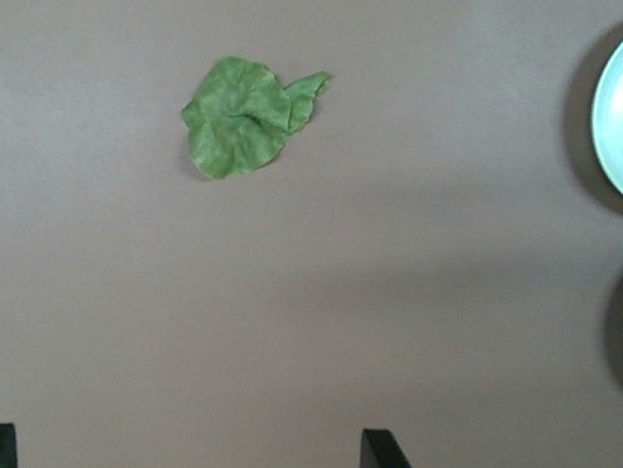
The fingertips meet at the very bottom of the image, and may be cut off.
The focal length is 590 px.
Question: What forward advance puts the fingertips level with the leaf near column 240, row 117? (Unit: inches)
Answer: About 15.5 in, forward only.

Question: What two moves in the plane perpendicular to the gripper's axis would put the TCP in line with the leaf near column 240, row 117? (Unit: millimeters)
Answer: The gripper should go 23 mm right and 139 mm up.

